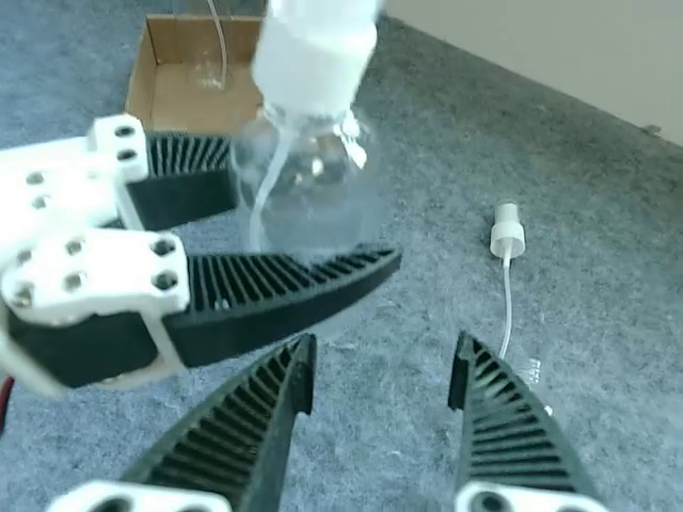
Which is more close to camera, the cardboard box at 161,86 or the bottle at 304,187? Answer: The bottle
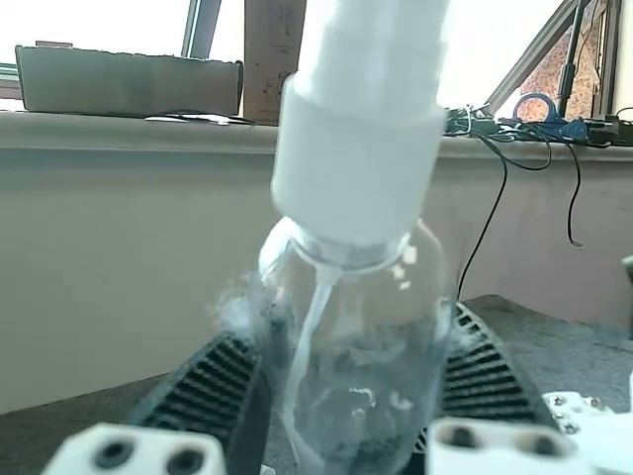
Which is more close to camera, the surface at 316,292 or the surface at 28,239? Answer: The surface at 316,292
